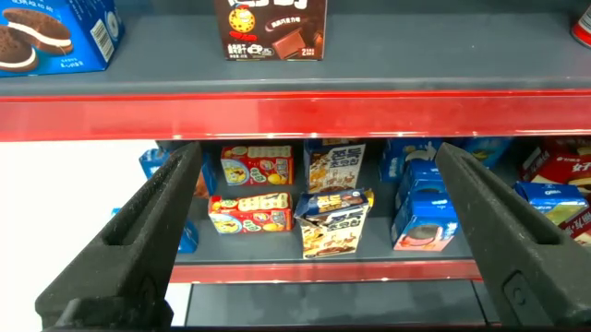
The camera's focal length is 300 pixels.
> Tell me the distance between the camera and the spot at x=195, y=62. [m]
0.274 m
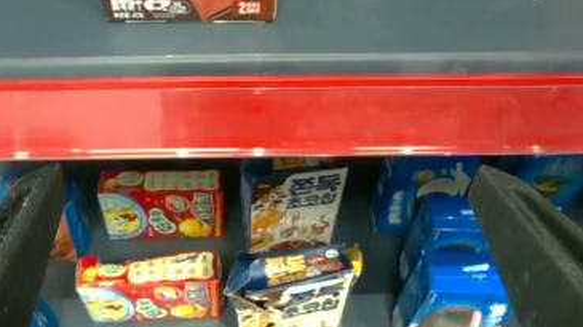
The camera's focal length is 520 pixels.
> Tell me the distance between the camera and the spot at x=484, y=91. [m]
0.271 m
